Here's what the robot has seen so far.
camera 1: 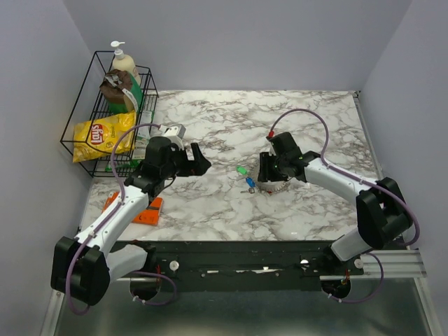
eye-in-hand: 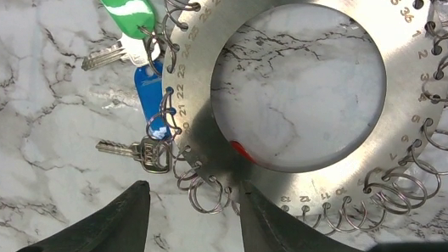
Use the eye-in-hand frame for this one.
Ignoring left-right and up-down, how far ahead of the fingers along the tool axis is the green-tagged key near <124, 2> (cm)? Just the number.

9.6

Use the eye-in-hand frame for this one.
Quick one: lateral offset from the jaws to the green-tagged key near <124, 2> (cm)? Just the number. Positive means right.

-3.8

